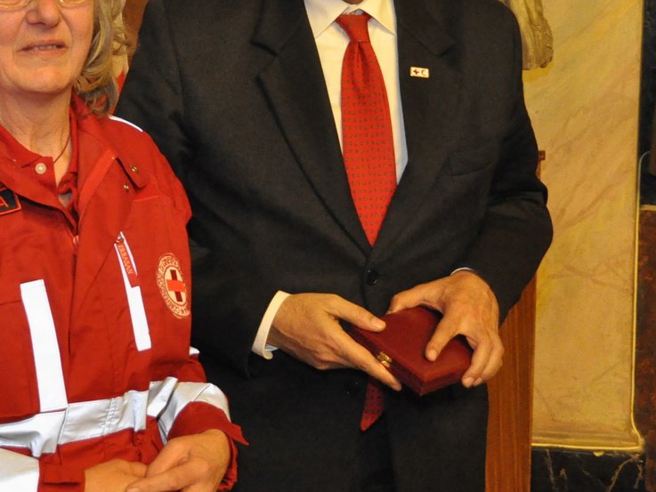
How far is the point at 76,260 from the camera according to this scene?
142cm

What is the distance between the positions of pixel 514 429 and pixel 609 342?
59 centimetres

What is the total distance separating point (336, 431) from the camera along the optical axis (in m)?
1.78

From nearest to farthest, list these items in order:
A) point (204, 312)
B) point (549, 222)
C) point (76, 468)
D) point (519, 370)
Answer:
point (76, 468) < point (204, 312) < point (549, 222) < point (519, 370)

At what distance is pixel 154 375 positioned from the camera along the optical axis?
155cm

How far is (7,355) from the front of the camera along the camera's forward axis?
4.42 ft

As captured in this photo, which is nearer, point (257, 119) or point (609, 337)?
point (257, 119)

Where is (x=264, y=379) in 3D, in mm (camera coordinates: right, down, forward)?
(-107, 222, 1786)

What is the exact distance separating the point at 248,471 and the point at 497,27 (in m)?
0.92

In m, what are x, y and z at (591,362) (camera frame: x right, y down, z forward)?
(0.72, 0.32, 3.06)

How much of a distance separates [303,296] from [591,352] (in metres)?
1.58

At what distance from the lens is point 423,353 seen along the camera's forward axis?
5.32ft

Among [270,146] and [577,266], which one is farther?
[577,266]

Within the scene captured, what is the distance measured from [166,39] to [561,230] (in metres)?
1.55

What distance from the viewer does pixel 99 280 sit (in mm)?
1437

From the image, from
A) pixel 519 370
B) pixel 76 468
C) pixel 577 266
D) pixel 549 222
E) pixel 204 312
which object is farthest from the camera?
pixel 577 266

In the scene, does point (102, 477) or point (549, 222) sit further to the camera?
point (549, 222)

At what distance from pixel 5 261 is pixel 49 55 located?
0.30 m

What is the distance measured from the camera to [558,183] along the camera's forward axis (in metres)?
2.98

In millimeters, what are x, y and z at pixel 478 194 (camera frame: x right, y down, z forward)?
(259, -91, 1894)

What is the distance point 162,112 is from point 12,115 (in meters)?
0.33

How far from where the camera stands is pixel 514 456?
2.62 meters

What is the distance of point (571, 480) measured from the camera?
122 inches
